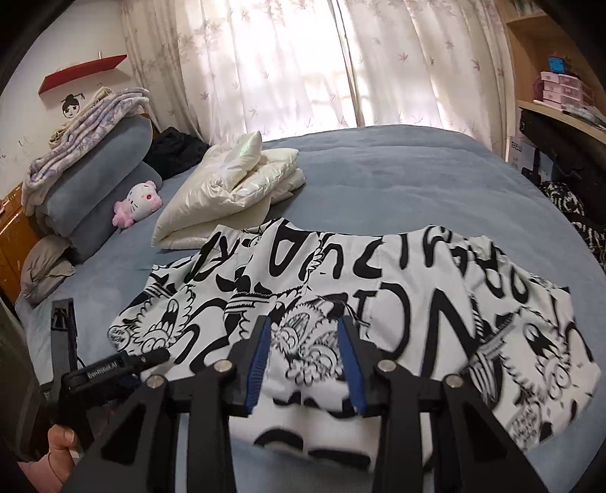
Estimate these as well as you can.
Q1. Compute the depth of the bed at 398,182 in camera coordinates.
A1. Approximately 50.1cm

